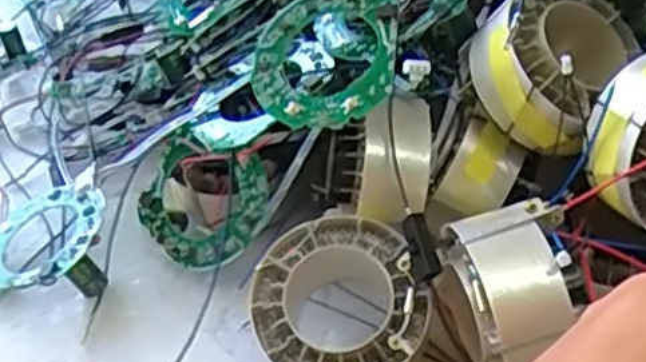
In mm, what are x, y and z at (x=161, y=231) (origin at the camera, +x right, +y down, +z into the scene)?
(-74, 23, 383)

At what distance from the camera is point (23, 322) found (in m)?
0.37

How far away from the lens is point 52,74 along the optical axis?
0.49m

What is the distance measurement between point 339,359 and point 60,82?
267 mm

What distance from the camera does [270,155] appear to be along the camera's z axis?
1.236 ft

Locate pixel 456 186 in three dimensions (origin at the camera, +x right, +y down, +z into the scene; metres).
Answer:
(0.055, 0.002, 0.338)

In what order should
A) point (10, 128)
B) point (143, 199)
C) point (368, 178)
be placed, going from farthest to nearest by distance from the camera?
point (10, 128) → point (143, 199) → point (368, 178)

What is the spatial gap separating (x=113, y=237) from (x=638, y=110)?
0.778ft

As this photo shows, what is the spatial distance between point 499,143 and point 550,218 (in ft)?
0.17

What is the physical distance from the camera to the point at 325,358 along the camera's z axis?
0.973 feet

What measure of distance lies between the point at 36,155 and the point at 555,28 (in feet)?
0.94

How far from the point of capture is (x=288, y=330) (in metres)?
0.30

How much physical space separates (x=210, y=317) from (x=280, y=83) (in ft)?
0.35

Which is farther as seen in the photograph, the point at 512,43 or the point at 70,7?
the point at 70,7

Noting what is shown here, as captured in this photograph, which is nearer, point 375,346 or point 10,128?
point 375,346

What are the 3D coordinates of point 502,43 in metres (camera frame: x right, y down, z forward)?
(0.066, -0.051, 0.305)

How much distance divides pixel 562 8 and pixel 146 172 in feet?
0.66

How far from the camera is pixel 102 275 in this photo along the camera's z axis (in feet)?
1.22

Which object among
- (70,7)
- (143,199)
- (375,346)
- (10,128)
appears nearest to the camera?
(375,346)

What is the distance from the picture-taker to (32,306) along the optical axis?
1.218 ft

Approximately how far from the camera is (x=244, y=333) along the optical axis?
353mm

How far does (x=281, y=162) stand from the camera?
0.38 meters

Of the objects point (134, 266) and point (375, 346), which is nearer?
point (375, 346)
